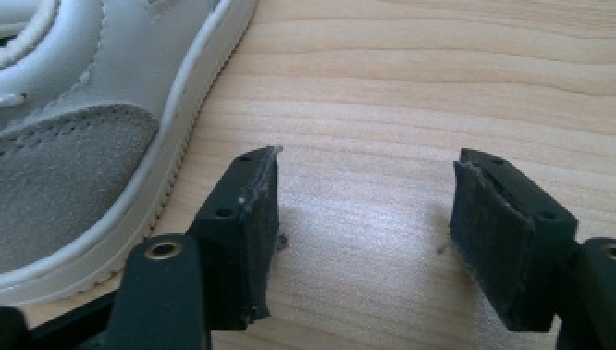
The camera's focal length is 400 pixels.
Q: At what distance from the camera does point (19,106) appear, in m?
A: I'd say 0.068 meters.
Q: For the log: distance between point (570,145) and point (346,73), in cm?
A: It comes to 7.4 centimeters.
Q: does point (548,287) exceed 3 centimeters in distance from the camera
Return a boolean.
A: true
